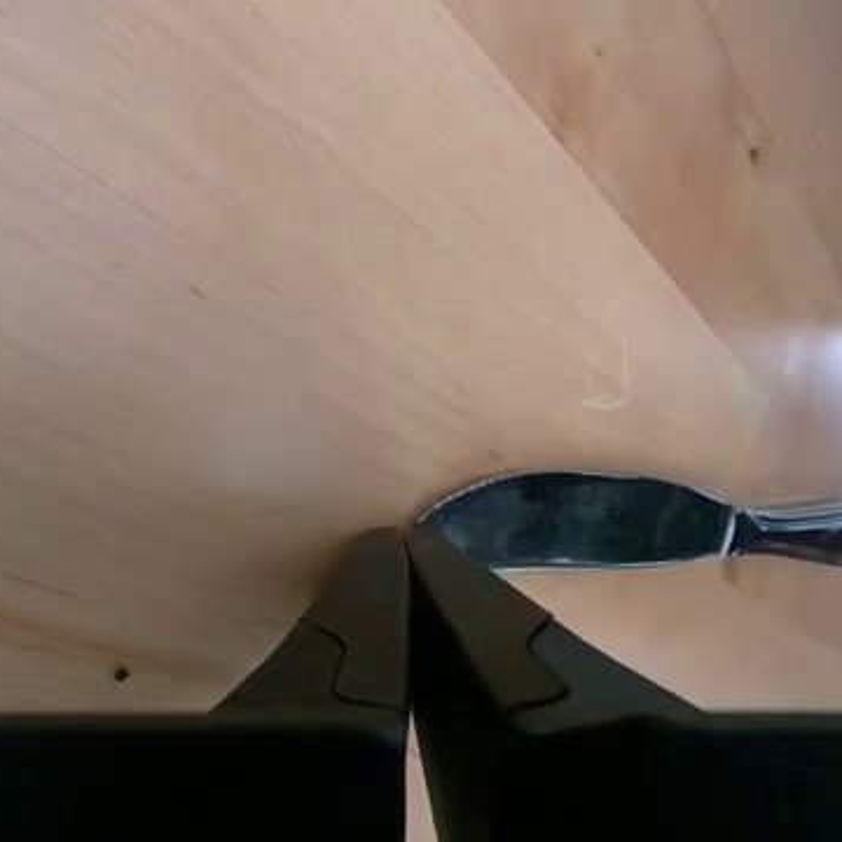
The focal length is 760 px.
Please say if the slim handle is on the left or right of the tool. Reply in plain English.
Pretty sure it's right.
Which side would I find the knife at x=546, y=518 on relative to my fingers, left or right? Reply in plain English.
Looks like right.
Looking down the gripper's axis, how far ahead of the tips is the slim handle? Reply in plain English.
3.6 inches.
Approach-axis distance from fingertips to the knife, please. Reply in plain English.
The knife is 0.9 inches ahead.
